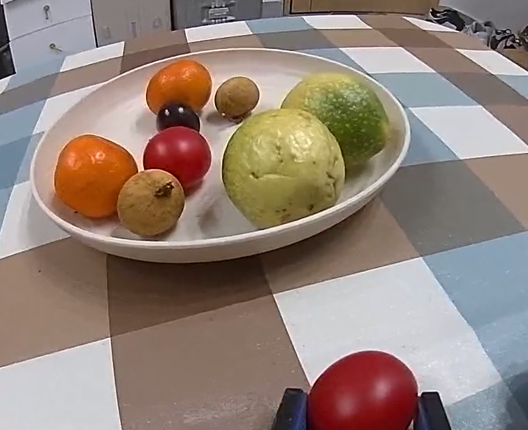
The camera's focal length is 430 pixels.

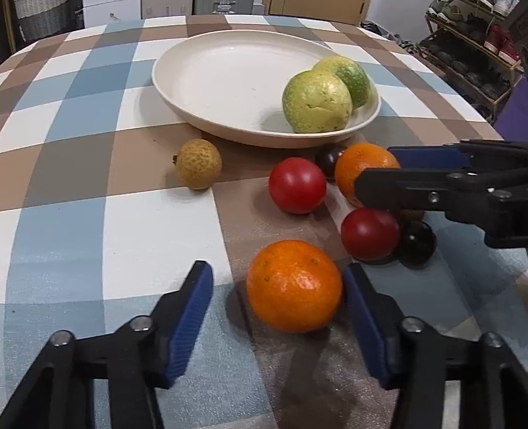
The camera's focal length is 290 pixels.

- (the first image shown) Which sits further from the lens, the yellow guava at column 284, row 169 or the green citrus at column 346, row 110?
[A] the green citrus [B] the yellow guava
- [A]
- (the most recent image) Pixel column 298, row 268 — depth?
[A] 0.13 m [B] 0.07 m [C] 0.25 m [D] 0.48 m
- [A]
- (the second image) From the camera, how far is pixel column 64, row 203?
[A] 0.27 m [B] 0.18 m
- [B]
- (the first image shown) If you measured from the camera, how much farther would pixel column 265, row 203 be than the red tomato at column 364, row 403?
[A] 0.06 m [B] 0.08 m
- [B]
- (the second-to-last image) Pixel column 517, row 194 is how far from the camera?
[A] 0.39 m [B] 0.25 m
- [B]
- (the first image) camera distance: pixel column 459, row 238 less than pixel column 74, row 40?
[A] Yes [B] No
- [A]
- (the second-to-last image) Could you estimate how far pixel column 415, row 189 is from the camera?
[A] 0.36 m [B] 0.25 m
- [B]
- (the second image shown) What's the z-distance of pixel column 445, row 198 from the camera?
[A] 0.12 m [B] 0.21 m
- [A]
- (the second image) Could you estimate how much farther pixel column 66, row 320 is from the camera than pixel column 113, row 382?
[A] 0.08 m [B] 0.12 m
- [A]
